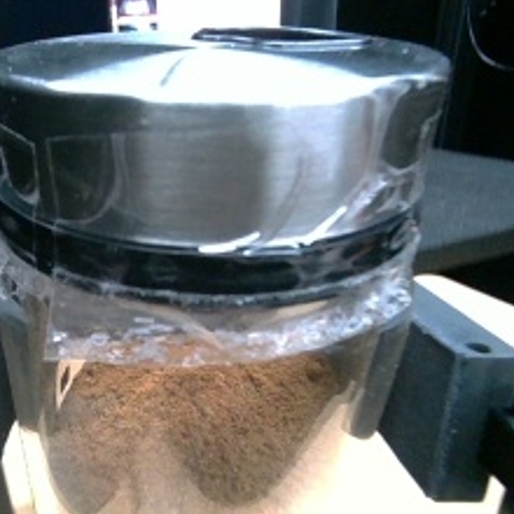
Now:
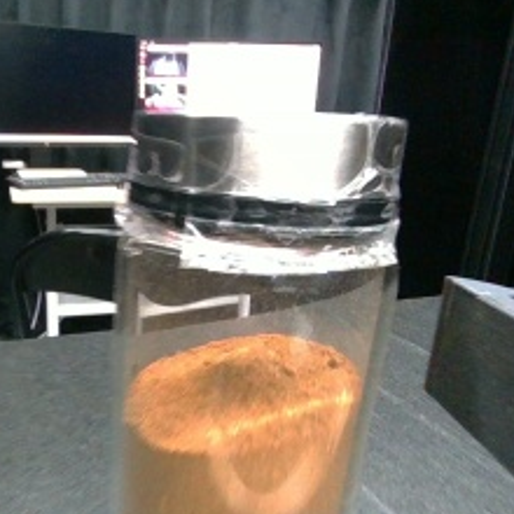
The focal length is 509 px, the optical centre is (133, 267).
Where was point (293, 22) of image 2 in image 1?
out of view
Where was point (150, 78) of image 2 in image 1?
[122, 18]
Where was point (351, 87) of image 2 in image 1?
[313, 9]
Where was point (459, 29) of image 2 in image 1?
out of view
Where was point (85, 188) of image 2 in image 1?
hidden
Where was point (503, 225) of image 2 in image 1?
[449, 128]
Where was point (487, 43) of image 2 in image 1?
out of view
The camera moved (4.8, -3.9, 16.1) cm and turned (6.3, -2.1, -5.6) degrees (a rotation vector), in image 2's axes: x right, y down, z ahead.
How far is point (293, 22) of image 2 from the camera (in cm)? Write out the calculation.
Same point in image 1: out of view, so can't triangulate
Estimated depth ~ 200.6 cm
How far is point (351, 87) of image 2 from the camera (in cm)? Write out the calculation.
Same point in image 1: (313, 9)
Lens distortion: small
Without the rotation = (313, 9) rotated by (-6.3, 2.1, 5.6) degrees = (346, 91)
Disparity in x = 346 - 351 = -5 px, too small to triangulate
Estimated depth ~ 216.2 cm
